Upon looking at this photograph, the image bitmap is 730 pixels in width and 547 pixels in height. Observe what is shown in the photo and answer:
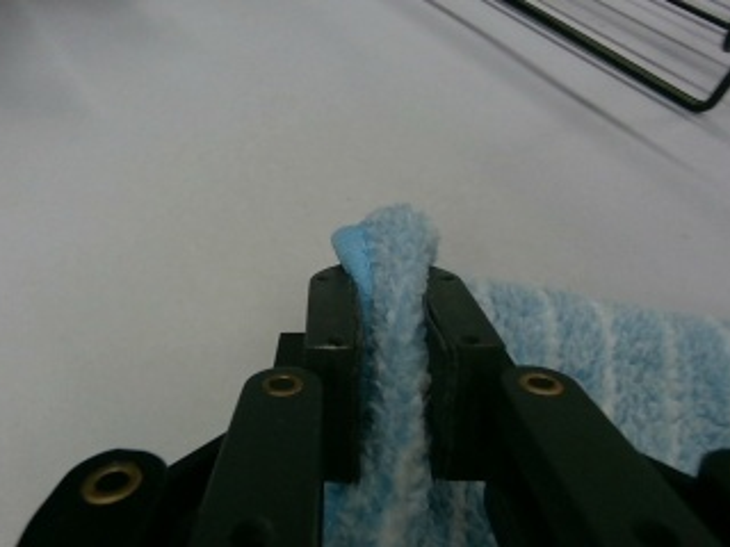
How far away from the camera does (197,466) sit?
6.2 cm

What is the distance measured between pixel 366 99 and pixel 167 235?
0.097 m

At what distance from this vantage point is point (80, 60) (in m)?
0.224

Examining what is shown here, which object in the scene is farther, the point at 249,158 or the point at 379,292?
the point at 249,158

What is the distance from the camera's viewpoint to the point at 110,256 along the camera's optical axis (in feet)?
0.549

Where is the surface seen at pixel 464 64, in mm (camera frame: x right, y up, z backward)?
(42, 89, -214)

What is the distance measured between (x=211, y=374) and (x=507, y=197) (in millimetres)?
116

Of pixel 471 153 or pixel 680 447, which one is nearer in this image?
pixel 680 447

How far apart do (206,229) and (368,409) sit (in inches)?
4.38

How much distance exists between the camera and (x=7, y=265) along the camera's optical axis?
16.6cm

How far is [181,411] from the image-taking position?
13.9 centimetres

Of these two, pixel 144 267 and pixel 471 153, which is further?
pixel 471 153

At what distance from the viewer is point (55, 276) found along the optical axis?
163 mm

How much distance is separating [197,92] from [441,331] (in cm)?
17.7

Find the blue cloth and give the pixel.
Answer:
(391, 343)

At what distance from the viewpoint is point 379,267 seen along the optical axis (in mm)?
100

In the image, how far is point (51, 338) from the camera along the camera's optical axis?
152 mm

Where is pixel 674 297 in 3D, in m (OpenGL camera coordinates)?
(0.094, -0.007, -0.156)
